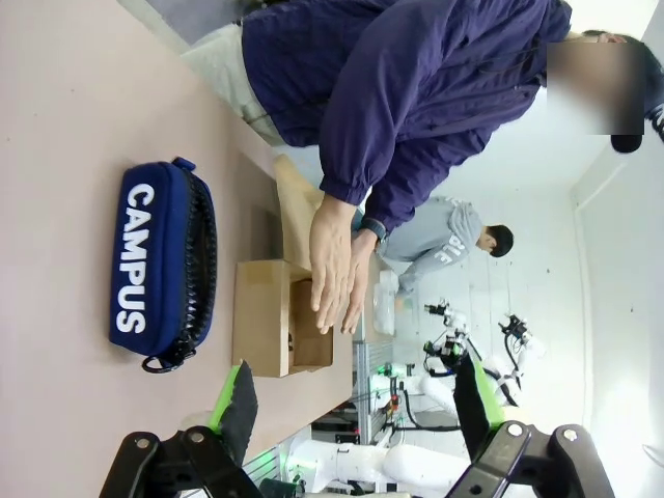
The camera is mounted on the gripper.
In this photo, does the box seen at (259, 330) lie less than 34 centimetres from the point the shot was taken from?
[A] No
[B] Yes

A

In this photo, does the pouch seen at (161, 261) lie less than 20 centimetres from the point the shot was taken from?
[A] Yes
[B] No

B

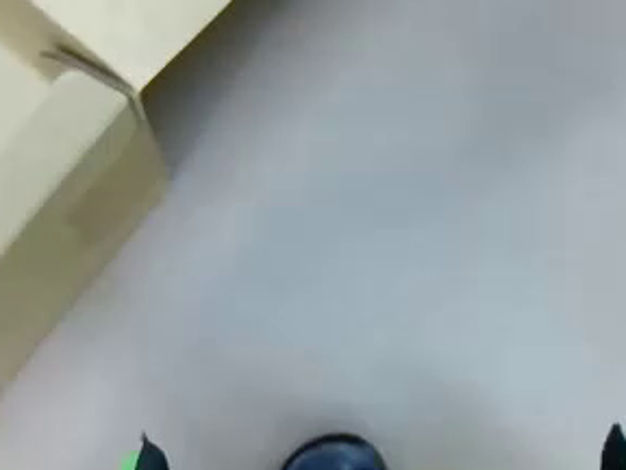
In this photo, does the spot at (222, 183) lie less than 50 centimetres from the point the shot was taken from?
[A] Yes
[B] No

A

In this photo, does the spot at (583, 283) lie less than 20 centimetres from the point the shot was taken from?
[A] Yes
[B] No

B

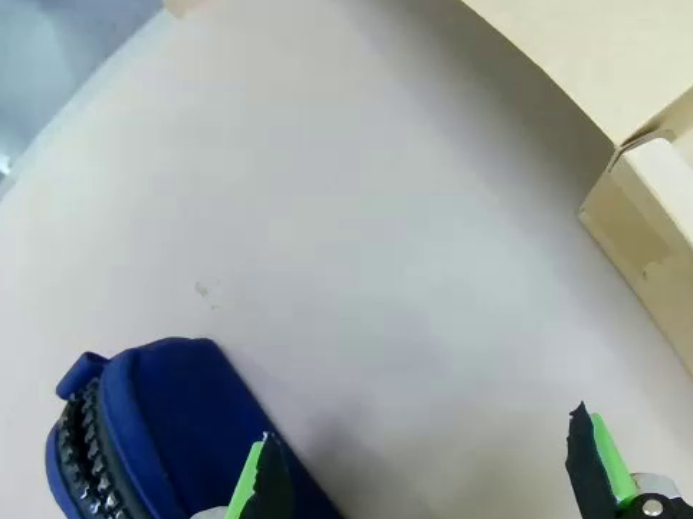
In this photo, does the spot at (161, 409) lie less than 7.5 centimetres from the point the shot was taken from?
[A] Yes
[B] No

B

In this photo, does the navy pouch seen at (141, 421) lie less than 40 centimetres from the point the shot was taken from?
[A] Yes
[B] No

A

